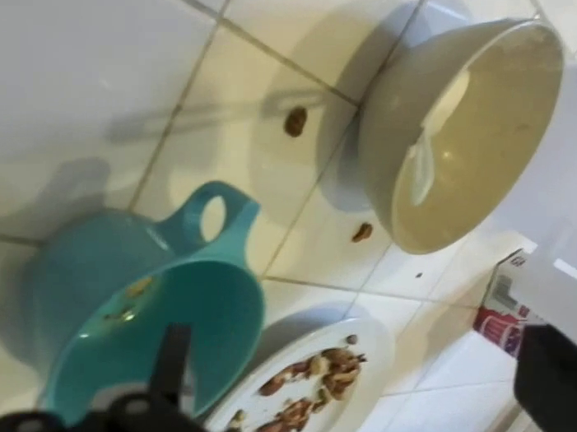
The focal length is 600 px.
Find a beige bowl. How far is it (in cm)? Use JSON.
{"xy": [450, 75], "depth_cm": 26.1}
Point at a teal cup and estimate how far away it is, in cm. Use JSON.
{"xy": [128, 276], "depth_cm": 20.7}
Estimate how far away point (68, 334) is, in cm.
20.2
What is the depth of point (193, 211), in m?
0.236
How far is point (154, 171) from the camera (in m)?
0.262
